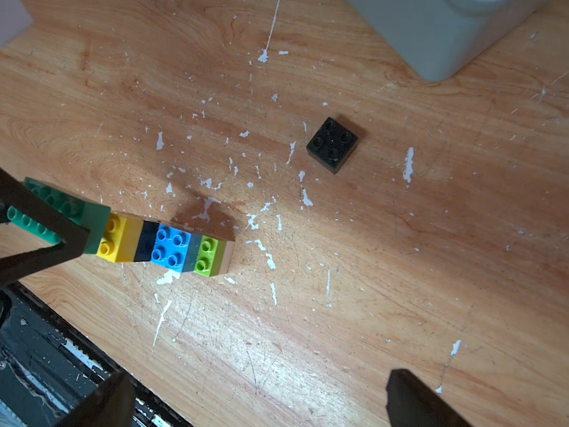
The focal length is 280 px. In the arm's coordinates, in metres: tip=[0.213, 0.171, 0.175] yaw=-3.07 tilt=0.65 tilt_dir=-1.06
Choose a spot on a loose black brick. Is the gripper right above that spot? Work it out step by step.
Loose black brick: at (332, 144)
Going straight down, the gripper lands at: (315, 309)
Offset right in the picture ≈ 0.019 m
Offset up in the picture ≈ 0.133 m
Picture right, in the arm's axes = (cos(yaw), sin(yaw)) = (cos(-3.07), sin(-3.07)) = (-0.997, -0.072)
Picture up, in the arm's axes = (-sin(yaw), cos(yaw)) = (0.072, -0.997)
Move = offset right × picture right + offset up × picture up = 0.019 × (-0.997, -0.072) + 0.133 × (0.072, -0.997) = (-0.009, -0.134) m
Target = tip + move = (0.213, 0.171) + (-0.009, -0.134) = (0.204, 0.037) m
Length of the move = √((-0.009)² + (-0.134)²) = 0.134 m
Lined up (within 0.02 m)? 0.134 ≥ 0.02, so no
